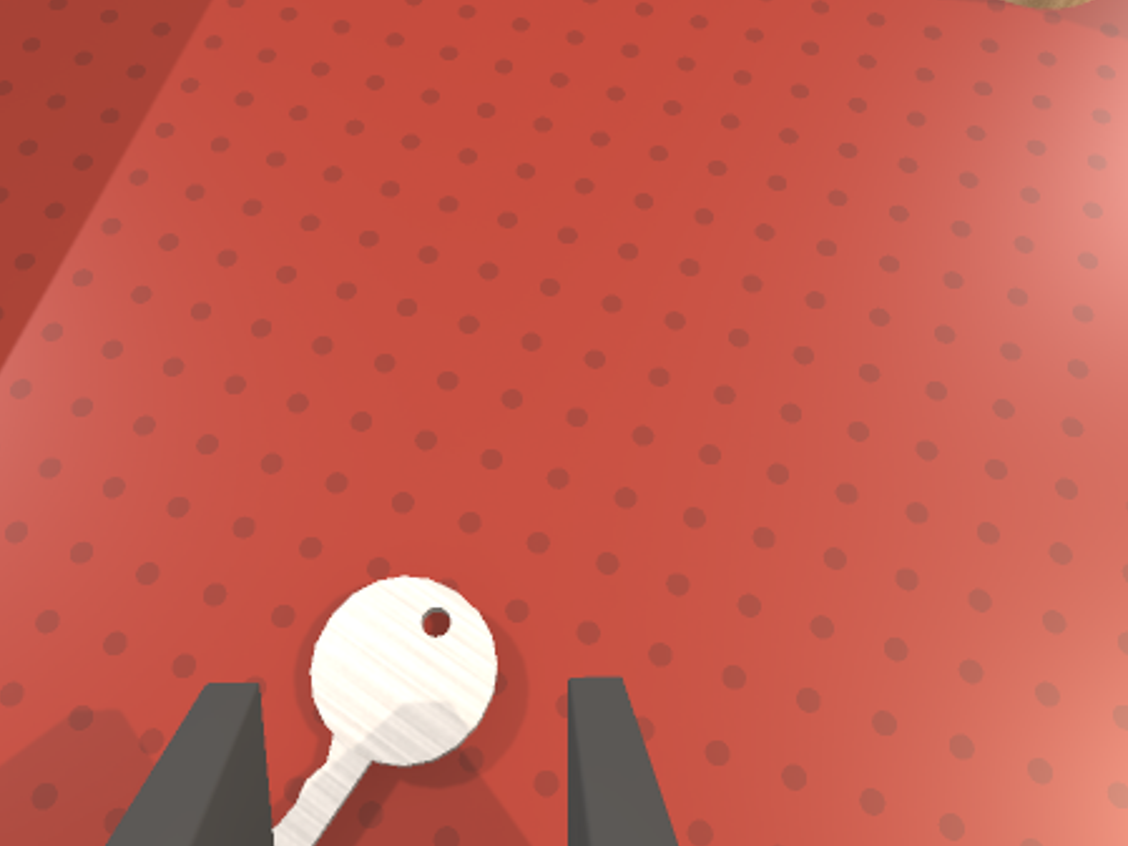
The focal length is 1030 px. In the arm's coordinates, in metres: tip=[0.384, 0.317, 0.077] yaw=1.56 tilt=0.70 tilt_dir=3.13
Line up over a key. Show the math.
Key: pixel (385, 699)
Going straight down, the gripper lands at: (429, 783)
Error right in the picture ~ -0.005 m
Error up in the picture ~ 0.010 m
Picture right, in the arm's axes = (cos(yaw), sin(yaw)) = (cos(1.56), sin(1.56)) = (0.011, 1.000)
Picture up, in the arm's axes = (-sin(yaw), cos(yaw)) = (-1.000, 0.011)
Move = error right * picture right + error up * picture up = -0.005 * (0.011, 1.000) + 0.010 * (-1.000, 0.011) = (-0.010, -0.005) m
Goal = tip + move = (0.384, 0.317) + (-0.010, -0.005) = (0.374, 0.312) m
Distance to move = sqrt((-0.010)**2 + (-0.005)**2) = 0.011 m
Lined up before moving (within 0.02 m)? 0.011 < 0.02, so yes
